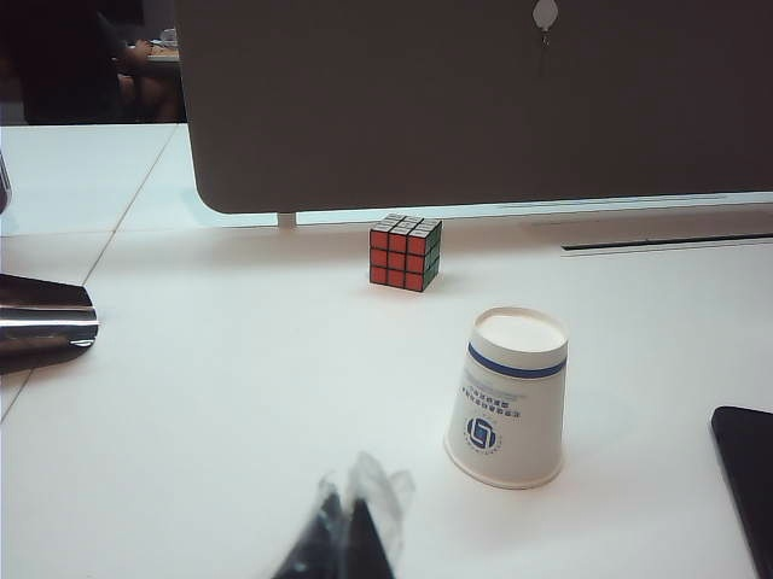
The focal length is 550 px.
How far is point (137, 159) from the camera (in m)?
0.95
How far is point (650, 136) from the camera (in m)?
0.74
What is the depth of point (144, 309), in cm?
48.4
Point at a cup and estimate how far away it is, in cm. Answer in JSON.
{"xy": [510, 393], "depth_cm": 29.1}
